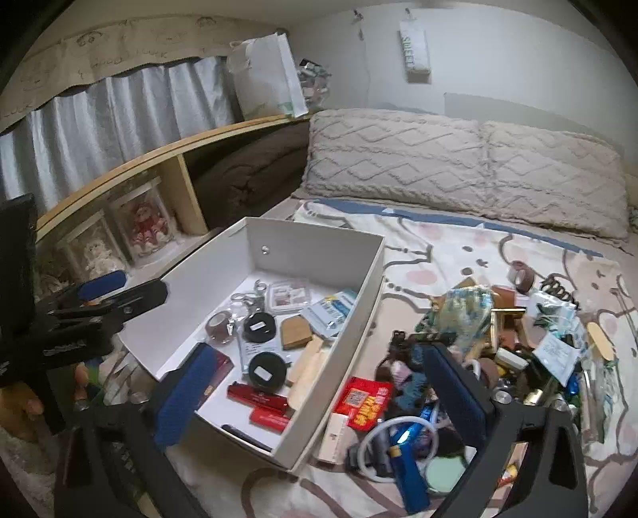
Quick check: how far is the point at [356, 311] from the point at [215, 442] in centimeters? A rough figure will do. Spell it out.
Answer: twenty centimetres
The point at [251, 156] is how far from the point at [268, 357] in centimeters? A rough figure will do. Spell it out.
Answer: fifty-five centimetres
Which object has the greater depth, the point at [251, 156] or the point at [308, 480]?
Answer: the point at [251, 156]
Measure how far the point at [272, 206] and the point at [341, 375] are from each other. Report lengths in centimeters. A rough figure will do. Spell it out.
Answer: fifty-nine centimetres
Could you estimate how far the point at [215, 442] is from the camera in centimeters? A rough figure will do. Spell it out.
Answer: nineteen centimetres
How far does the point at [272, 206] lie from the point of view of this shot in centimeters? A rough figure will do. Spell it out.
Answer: seventy centimetres
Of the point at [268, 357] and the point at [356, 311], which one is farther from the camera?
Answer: the point at [268, 357]
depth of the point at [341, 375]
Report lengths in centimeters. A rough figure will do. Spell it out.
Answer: twenty-one centimetres
